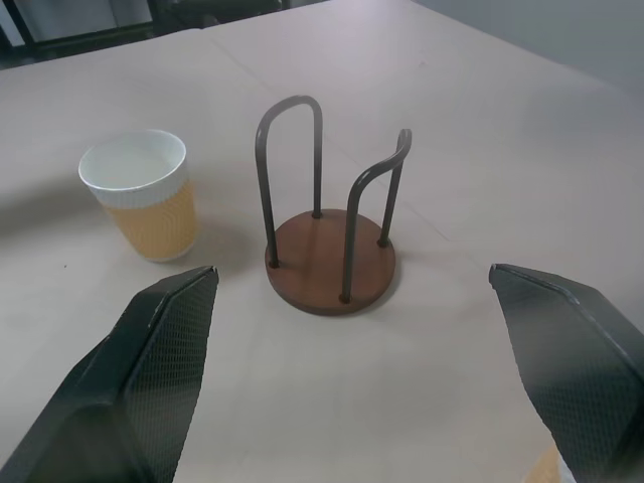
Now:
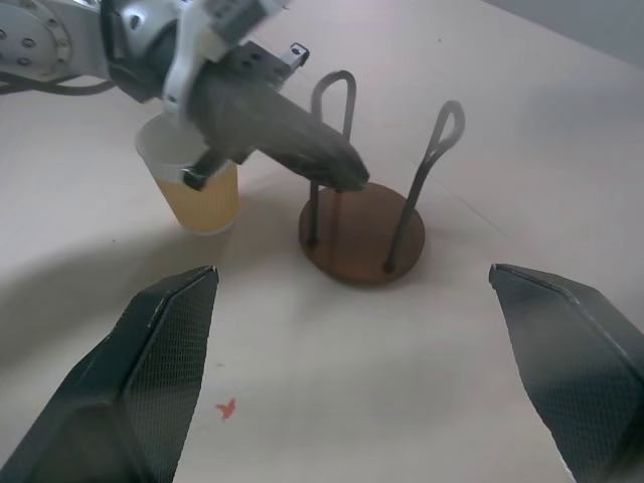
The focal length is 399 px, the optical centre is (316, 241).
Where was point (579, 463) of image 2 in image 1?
on the gripper
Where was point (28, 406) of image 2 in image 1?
out of view
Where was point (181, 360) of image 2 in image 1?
on the gripper
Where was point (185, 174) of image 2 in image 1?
moved
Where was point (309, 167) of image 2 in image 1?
moved
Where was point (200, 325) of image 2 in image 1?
on the gripper
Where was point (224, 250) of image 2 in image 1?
hidden
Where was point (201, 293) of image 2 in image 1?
on the gripper
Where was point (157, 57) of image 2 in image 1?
moved
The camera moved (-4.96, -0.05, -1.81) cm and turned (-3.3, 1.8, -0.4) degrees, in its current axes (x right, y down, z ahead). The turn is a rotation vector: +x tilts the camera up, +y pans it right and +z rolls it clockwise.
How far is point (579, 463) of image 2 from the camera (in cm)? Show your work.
Same point in image 1: it moves with the camera, so can't triangulate
Depth by eye ~ 6.9 cm
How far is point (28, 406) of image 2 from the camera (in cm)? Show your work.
Same point in image 1: out of view, so can't triangulate
Depth by eye ~ 25.7 cm
